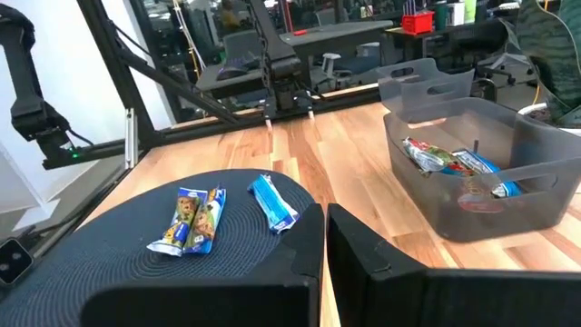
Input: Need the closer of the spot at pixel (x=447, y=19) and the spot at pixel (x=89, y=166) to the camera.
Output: spot at pixel (x=89, y=166)
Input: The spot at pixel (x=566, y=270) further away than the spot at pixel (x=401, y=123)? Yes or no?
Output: no
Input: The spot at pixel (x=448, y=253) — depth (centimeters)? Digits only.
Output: 28
